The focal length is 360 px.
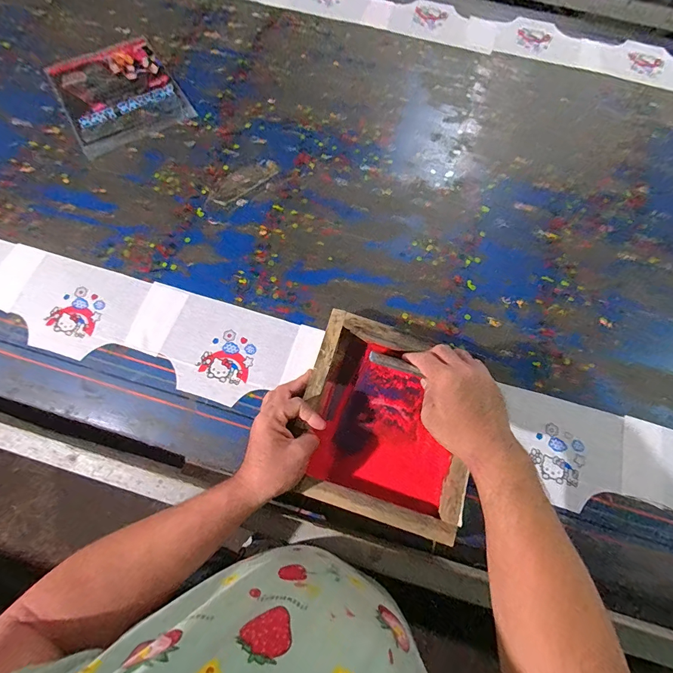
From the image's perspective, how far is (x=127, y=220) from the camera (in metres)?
0.63

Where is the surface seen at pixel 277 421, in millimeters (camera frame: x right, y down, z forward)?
(-72, 104, 439)

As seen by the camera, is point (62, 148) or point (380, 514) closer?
point (380, 514)

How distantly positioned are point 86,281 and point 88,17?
691 mm

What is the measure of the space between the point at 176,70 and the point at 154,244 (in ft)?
1.36

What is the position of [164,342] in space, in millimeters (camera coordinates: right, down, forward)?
(-267, 9, 558)

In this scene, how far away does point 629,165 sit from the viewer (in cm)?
72.2

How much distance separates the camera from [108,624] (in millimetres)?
335

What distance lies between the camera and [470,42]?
2.670 feet

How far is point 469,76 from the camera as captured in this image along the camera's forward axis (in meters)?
0.77

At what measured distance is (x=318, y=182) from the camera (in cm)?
67.5

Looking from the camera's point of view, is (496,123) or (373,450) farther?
(496,123)

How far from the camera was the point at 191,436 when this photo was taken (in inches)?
20.42

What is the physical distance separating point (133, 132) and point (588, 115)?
36.36 inches

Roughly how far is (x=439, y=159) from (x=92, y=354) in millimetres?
702

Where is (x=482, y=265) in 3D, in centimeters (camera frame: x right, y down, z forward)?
(25.4, -12.3, 62.1)

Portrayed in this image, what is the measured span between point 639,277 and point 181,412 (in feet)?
2.62

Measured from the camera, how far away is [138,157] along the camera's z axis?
0.68m

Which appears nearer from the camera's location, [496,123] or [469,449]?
[469,449]

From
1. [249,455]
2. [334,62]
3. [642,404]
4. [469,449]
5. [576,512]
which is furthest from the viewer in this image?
[334,62]

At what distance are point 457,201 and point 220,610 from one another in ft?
2.25

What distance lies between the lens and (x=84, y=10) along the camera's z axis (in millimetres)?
822

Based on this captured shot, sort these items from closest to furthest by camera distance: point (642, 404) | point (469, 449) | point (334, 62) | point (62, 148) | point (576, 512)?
point (469, 449) → point (576, 512) → point (642, 404) → point (62, 148) → point (334, 62)
